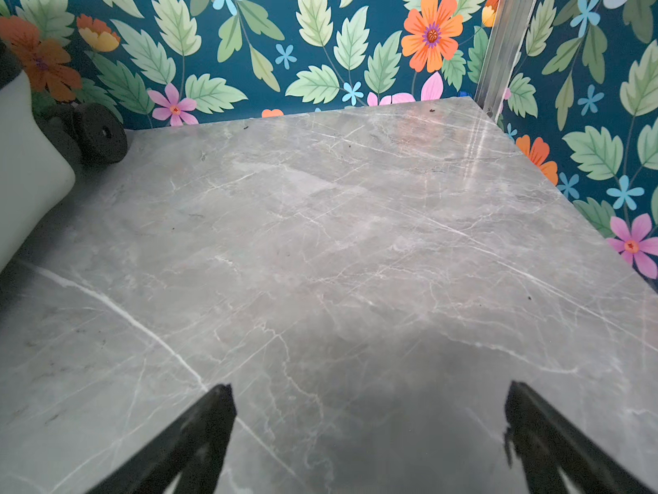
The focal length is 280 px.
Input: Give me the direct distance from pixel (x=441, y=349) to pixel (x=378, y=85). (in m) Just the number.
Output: 0.366
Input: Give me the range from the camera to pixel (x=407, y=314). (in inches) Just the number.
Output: 7.6
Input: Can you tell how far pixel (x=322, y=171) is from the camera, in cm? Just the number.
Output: 30.7
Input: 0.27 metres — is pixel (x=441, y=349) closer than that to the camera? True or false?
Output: True.
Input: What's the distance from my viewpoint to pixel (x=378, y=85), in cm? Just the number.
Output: 40.1
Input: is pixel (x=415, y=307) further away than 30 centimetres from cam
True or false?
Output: False.
